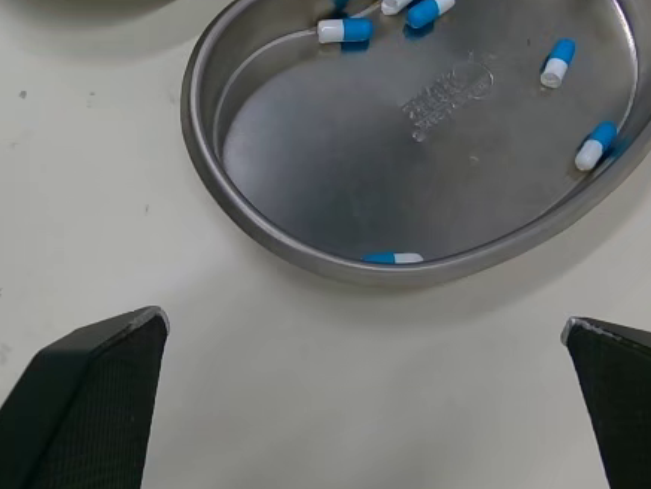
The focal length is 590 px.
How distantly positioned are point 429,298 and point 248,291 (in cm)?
5.7

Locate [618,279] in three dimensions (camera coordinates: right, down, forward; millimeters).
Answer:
(96, 12, 189)

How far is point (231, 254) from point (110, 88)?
7.1cm

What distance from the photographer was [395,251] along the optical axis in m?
0.185

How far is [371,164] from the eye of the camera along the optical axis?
197mm

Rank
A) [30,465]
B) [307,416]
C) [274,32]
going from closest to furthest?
[30,465]
[307,416]
[274,32]

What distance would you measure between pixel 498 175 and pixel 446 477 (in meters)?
0.102

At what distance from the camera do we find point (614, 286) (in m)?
0.188

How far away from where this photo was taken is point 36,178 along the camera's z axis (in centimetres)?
18.7

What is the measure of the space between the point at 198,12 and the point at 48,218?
3.49 inches

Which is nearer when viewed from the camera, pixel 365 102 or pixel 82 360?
pixel 82 360

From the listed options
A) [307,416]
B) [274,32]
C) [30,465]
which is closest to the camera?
[30,465]

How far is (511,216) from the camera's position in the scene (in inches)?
7.60

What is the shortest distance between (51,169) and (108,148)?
0.062 feet

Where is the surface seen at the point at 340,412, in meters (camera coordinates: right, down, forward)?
(0.004, 0.049, 0.167)

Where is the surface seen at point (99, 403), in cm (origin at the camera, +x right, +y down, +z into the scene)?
(-2.8, 1.9, 7.0)

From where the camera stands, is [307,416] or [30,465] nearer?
[30,465]

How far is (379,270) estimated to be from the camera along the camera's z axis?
162 millimetres

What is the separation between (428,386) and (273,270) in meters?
0.059

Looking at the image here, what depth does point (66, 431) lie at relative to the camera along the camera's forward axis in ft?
0.200

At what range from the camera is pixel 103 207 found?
0.609ft

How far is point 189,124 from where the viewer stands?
0.171 meters

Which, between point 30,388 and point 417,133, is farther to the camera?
point 417,133
